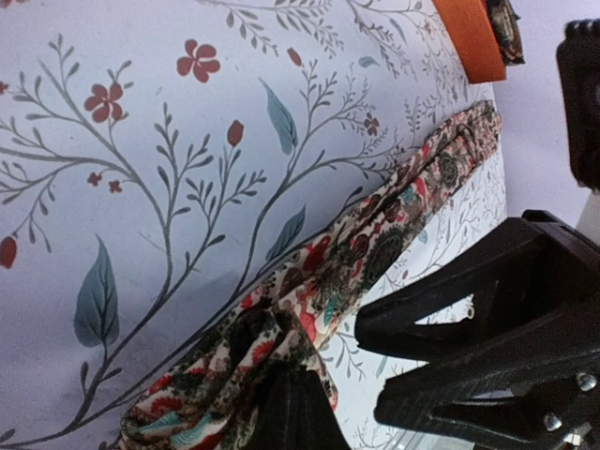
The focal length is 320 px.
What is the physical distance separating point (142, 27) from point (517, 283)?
161 millimetres

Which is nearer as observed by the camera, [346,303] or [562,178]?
[346,303]

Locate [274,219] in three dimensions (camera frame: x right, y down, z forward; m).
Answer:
(-0.009, 0.000, 0.124)

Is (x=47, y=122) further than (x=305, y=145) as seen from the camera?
No

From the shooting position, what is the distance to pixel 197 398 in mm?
88

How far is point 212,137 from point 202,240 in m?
0.035

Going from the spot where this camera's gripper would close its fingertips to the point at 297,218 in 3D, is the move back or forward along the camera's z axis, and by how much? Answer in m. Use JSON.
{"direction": "forward", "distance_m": 0.039}

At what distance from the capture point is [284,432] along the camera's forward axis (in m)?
0.060

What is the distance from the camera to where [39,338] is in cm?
6.4

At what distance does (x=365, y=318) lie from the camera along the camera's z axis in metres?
0.101

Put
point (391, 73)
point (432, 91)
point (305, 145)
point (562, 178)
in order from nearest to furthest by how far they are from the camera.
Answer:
point (305, 145) < point (391, 73) < point (432, 91) < point (562, 178)

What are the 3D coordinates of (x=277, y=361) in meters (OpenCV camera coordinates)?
(-0.006, 0.043, 0.091)

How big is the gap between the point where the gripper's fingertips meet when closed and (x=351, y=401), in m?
0.097

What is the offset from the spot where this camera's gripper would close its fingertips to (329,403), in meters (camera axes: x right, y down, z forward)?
(0.008, -0.006, -0.023)

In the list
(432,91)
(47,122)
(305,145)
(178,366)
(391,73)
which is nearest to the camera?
(47,122)

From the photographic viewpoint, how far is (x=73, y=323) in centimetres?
7.2

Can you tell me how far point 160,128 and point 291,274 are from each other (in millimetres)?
71

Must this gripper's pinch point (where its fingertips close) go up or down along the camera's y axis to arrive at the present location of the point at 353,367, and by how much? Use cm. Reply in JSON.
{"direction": "down", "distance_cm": 3.1}

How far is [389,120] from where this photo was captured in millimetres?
185

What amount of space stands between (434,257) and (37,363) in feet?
0.841

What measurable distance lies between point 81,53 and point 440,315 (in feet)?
0.990

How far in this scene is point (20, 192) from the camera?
62 mm

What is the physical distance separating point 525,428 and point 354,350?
4.05 inches

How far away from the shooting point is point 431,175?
0.672 ft

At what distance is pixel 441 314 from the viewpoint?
262mm

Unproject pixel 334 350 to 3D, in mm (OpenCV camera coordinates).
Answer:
(19, 66, 152)

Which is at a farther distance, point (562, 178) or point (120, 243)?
point (562, 178)
